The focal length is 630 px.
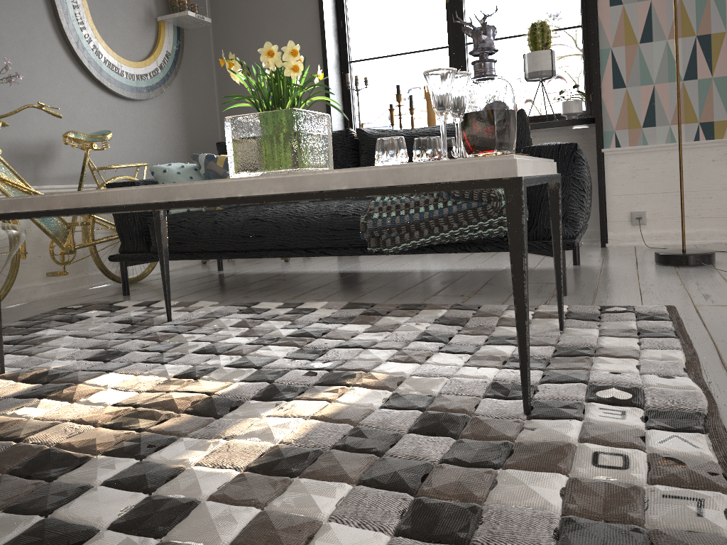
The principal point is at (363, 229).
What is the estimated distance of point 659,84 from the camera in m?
3.68

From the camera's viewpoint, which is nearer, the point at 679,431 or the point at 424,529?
the point at 424,529

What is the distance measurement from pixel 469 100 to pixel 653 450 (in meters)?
0.99

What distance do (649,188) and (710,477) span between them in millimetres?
3166

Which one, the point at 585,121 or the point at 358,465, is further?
the point at 585,121

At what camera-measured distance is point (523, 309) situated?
116cm

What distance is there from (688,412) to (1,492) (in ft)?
3.86

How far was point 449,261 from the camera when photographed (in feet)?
12.0

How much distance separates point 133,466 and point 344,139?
2436 millimetres

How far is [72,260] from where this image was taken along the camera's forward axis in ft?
10.9

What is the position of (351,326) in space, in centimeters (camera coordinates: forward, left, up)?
(208, 4, -32)

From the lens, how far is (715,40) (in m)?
3.55

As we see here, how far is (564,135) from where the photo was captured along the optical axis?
4169mm

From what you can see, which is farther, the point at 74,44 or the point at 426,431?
the point at 74,44

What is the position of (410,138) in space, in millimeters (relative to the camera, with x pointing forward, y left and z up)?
(3127, -231, 453)

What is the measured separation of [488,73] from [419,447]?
104cm

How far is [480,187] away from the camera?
3.81 feet

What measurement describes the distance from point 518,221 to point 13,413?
3.84ft

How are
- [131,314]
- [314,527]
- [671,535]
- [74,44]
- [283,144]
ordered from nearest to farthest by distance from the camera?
[671,535], [314,527], [283,144], [131,314], [74,44]

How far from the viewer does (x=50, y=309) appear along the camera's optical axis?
117 inches

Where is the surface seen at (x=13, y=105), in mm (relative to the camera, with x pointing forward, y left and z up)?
(3232, 1803, 639)

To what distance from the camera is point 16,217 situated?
1632 mm

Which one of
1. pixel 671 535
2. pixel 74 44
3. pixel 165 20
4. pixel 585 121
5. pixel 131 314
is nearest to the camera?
pixel 671 535
